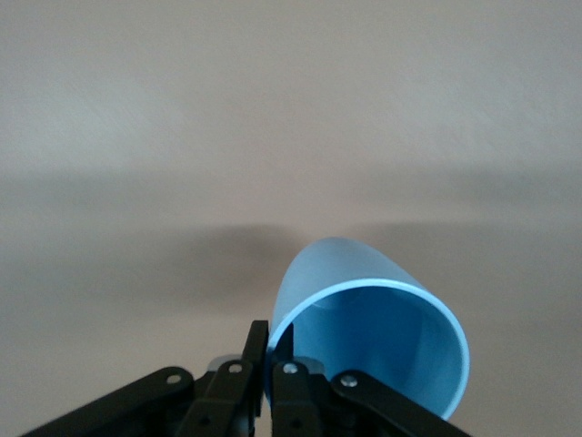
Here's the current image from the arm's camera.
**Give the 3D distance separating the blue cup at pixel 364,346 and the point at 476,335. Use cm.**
18.5

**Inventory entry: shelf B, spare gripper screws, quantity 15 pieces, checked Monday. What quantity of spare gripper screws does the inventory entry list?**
The entry lists 15 pieces.

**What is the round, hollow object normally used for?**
Holding drinks

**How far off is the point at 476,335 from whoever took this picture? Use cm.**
33.0

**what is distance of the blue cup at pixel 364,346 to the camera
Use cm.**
20.5

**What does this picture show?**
It shows a light blue cup at the tips of a black gripper against a plain, pale background.

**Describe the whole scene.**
A plain light blue cup is tilted so its open end faces partly toward the camera. Black gripper fingers with metal screws reach in from the bottom edge, with one of them at the cup's rim. Behind them is a plain, pale grey-beige background with soft shadows.

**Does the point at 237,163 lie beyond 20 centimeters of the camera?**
Yes.

